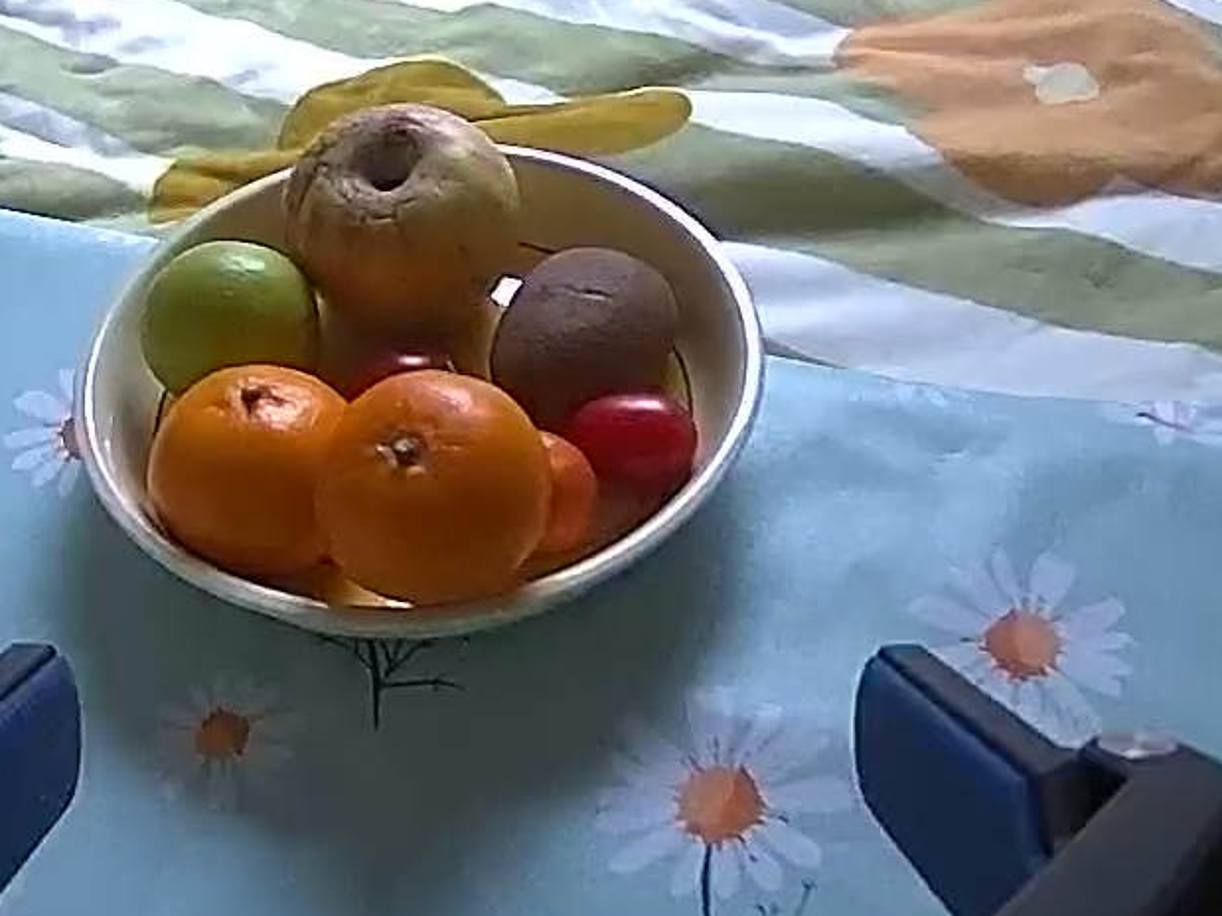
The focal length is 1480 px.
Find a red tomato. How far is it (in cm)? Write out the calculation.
Pixel: (640, 437)
Edges: (573, 443), (697, 443)
Size in pixels = 697 - 573 = 124 px
Actual size ≈ 3.4 cm
Depth = focal length * actual size / size in pixels = 1480 * 3.4 / 124 = 40.6 cm
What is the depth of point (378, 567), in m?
0.348
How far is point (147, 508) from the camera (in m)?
0.397
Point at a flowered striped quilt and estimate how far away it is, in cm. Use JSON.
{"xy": [1025, 72], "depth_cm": 87.6}
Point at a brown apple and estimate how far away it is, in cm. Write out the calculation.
Pixel: (399, 206)
Edges: (310, 146), (494, 282)
Size in pixels = sqrt((494 - 310)^2 + (282 - 146)^2) = 229 px
Actual size ≈ 7.0 cm
Depth = focal length * actual size / size in pixels = 1480 * 7.0 / 229 = 45.2 cm
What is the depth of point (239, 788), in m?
0.359
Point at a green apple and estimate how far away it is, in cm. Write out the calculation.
Pixel: (224, 305)
Edges: (141, 326), (312, 295)
Size in pixels = sqrt((312 - 141)^2 + (326 - 295)^2) = 174 px
Actual size ≈ 5.2 cm
Depth = focal length * actual size / size in pixels = 1480 * 5.2 / 174 = 44.2 cm
